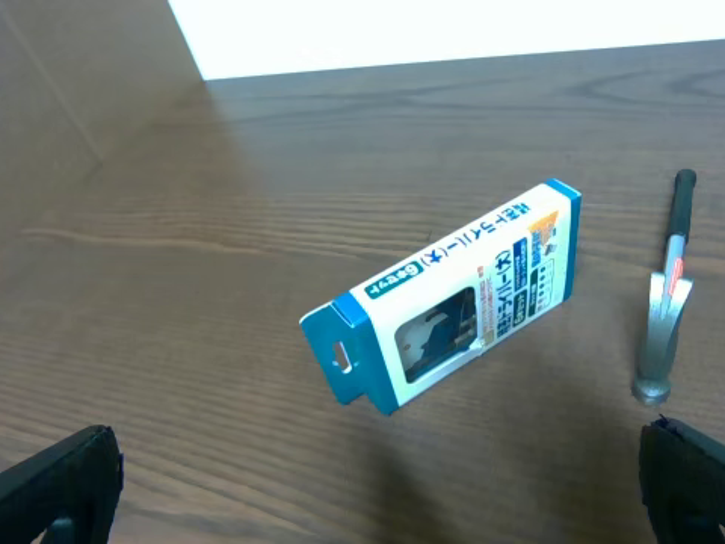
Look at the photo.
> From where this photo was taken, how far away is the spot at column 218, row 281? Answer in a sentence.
It's roughly 0.378 m from the lens.
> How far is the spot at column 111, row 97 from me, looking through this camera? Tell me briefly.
Around 0.593 m.
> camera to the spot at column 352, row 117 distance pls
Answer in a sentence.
It's 0.529 m away.
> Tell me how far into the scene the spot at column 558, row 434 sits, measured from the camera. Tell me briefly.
About 0.230 m from the camera.
